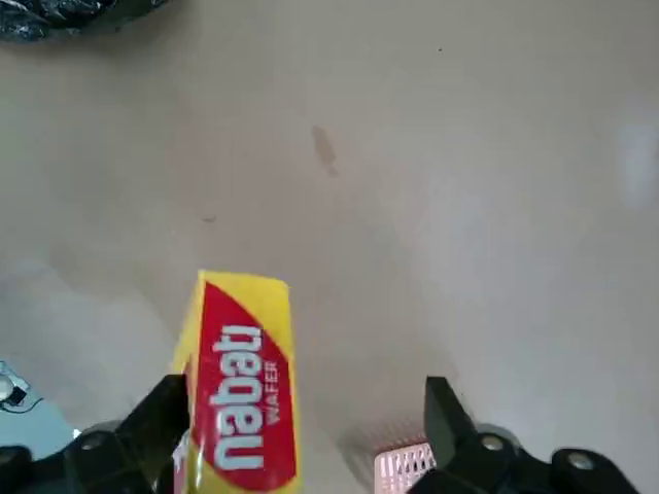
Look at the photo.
To aim the arm at the yellow packet, jog it two centimetres left and two centimetres up.
